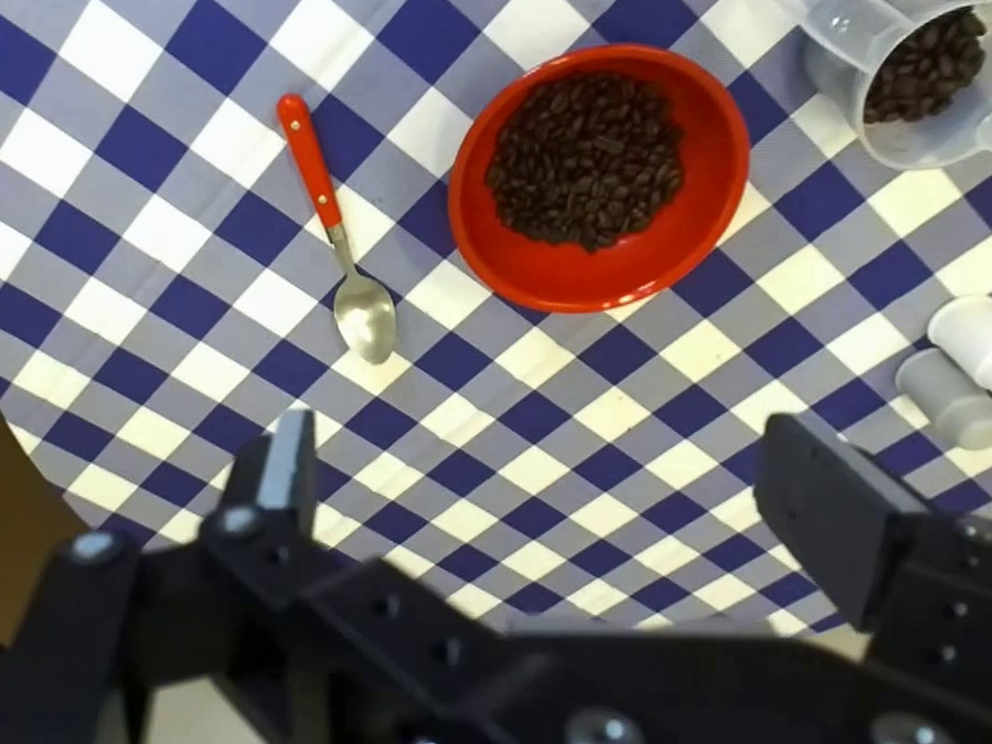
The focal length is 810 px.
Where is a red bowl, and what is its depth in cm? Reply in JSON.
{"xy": [707, 225], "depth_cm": 46.5}
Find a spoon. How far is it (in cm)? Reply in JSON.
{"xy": [349, 265], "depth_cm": 53.1}
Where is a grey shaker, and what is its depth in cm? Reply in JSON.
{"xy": [948, 395], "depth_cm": 53.6}
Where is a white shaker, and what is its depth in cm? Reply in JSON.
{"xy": [988, 348], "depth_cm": 51.6}
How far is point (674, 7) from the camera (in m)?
0.44
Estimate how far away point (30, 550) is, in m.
1.19
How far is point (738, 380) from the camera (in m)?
0.59
